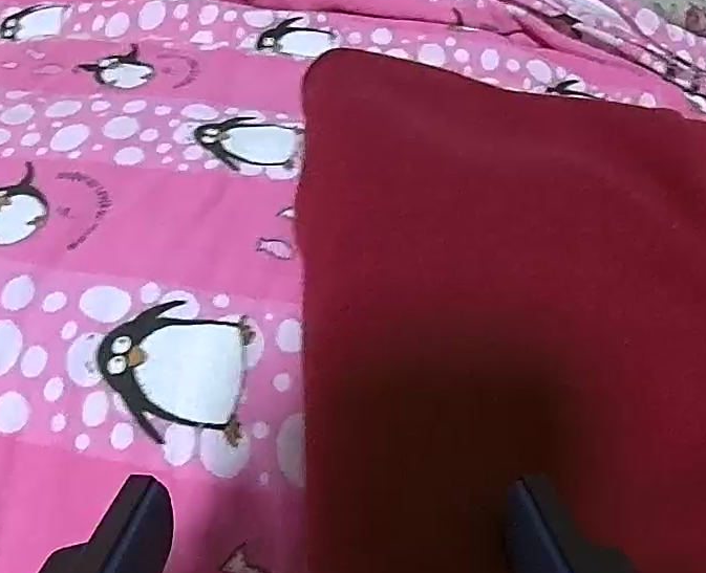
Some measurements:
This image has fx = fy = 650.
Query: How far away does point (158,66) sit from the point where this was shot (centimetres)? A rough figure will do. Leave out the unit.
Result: 36
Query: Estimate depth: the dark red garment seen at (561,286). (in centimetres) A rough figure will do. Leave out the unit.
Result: 16
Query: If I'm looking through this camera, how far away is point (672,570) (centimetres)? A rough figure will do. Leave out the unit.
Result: 12
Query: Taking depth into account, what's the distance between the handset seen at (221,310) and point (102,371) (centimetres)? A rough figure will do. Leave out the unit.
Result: not in this picture
